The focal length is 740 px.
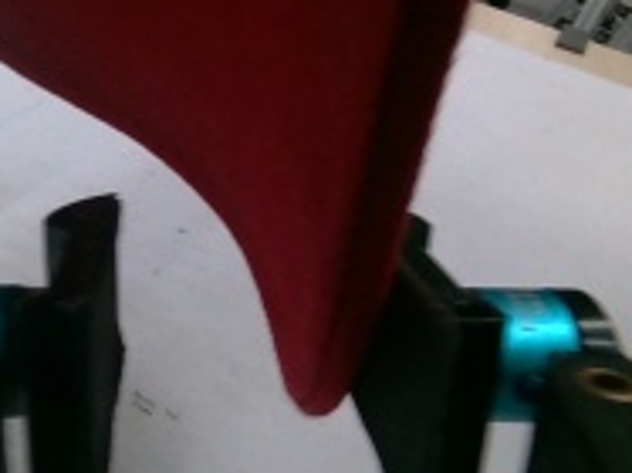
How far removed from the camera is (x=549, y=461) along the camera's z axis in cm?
7.7

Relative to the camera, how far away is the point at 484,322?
8.0 cm

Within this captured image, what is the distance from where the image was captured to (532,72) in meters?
0.476

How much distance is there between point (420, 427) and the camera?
0.278 feet

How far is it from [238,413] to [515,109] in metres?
0.274

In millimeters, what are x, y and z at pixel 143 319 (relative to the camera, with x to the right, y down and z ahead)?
(-59, 28, 244)

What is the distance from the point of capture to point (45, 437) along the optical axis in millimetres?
76

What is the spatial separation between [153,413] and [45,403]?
147 mm

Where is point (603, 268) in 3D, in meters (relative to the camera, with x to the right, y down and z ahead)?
(0.116, 0.013, 0.335)

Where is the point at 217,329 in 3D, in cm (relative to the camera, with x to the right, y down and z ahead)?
(-3.4, 3.2, 25.0)

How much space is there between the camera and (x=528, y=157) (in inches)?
15.52

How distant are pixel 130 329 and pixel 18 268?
0.156ft

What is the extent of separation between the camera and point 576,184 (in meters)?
0.385

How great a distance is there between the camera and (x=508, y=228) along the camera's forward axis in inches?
13.46

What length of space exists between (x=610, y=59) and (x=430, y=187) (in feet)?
0.806

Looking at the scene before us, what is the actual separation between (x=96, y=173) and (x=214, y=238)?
6.0 cm

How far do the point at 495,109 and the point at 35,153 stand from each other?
0.828 feet

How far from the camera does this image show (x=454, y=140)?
1.284 ft
